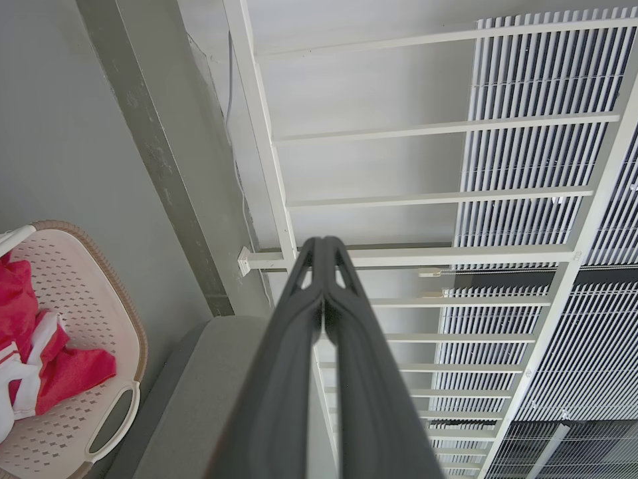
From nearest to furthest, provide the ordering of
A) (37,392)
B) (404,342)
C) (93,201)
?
(37,392)
(93,201)
(404,342)

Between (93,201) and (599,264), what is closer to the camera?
(93,201)

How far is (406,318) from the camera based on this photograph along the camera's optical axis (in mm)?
1278

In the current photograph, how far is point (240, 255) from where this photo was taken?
104.6 cm

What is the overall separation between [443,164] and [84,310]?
1.007m

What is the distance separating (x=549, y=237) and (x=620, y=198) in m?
0.241

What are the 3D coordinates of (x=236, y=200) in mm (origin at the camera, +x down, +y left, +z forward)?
(-125, 265, 1030)

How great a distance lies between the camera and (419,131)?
74.7 cm

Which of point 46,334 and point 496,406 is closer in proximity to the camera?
point 46,334

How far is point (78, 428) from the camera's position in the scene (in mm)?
419

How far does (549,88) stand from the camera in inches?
27.93

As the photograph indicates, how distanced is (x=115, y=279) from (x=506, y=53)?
2.851 ft

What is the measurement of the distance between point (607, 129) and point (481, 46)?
34.7 centimetres

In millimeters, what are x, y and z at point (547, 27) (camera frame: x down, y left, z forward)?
(-425, -458, 626)

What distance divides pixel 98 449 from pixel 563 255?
113.0 centimetres

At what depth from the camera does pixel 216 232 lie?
2.919ft

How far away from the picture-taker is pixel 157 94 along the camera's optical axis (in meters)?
0.643

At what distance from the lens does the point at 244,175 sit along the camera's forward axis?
1.086 meters

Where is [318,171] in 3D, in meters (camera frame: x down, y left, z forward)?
(-0.231, 0.001, 1.105)

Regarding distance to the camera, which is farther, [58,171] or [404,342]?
[404,342]

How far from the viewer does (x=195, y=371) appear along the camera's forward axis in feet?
2.133

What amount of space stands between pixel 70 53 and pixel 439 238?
3.680 feet

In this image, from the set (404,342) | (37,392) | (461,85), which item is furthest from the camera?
(404,342)
